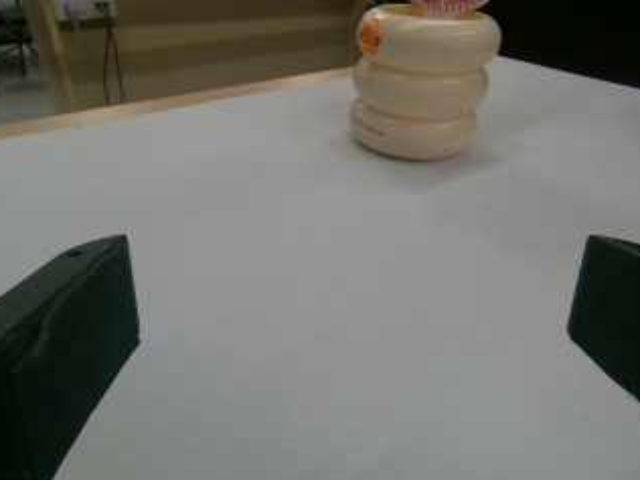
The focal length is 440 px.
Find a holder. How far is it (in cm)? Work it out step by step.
Pixel: (424, 84)
Edge pixels: (353, 74), (486, 87)
Size in pixels = sqrt((486 - 353)^2 + (87 - 74)^2) = 134 px
True size: about 9.7 cm
Distance from the camera = focal length * true size / size in pixels = 440 * 9.7 / 134 = 31.9 cm
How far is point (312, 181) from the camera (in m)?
0.308
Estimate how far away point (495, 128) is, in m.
0.405
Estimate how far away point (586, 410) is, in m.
0.164
